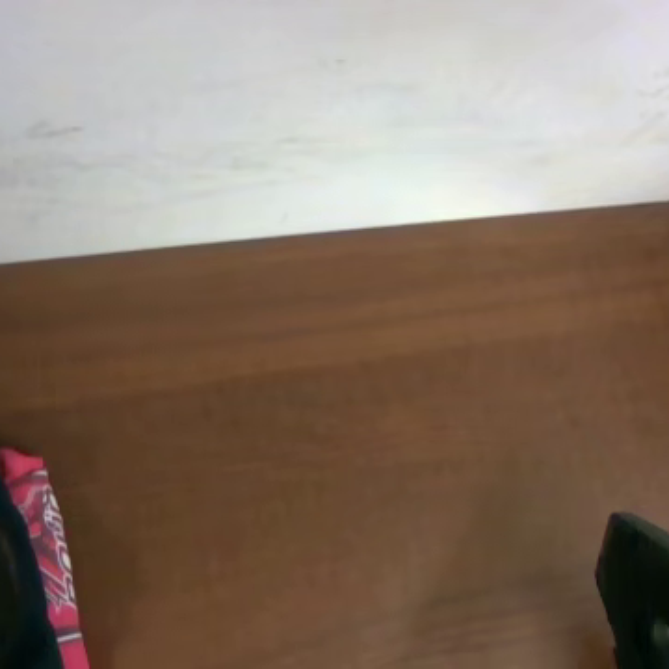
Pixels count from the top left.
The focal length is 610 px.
Query: Is the cloth near column 23, row 467 to the gripper's left or to its right?
Result: left
Query: remaining end effector advance to the cloth near column 23, row 467?
Result: 12.0 in
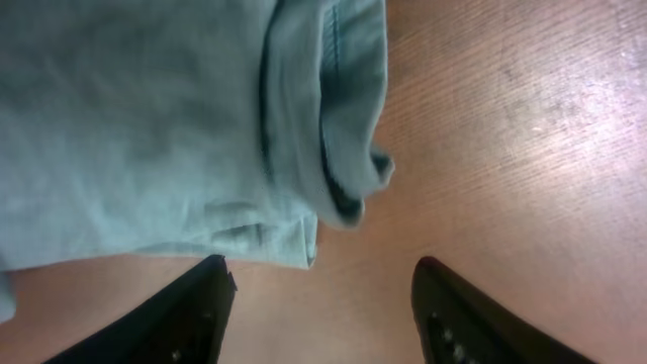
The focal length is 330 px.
Query: Is the cloth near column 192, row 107 to the gripper's left or to its right?
Result: left
Query: remaining end effector advance to the cloth?
Result: 2.4 in
